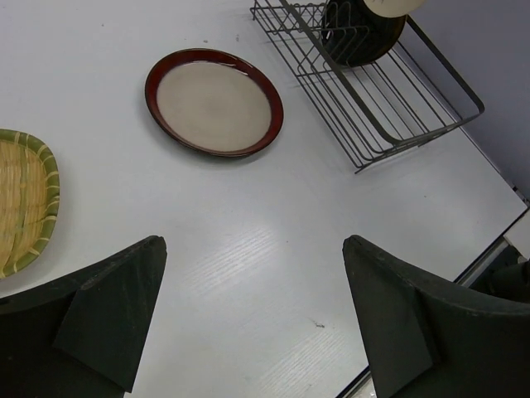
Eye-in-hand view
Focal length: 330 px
Any idea how wide the red-rimmed plate at (214, 103) is (centimeters)? -> 20.1 cm
Check which of the red-rimmed plate at (214, 103) and the dish rack at (383, 108) is farther from the camera. -> The dish rack
